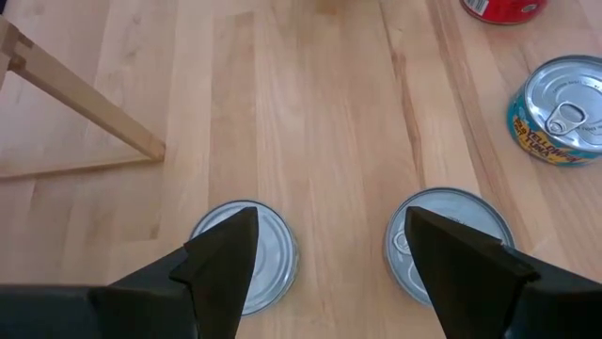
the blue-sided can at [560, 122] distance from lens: 22.9 cm.
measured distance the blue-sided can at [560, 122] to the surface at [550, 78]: 4.0 cm.
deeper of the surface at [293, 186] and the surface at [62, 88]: The surface at [293, 186].
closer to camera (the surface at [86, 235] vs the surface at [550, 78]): The surface at [550, 78].
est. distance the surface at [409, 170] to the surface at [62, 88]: 26.1 cm.
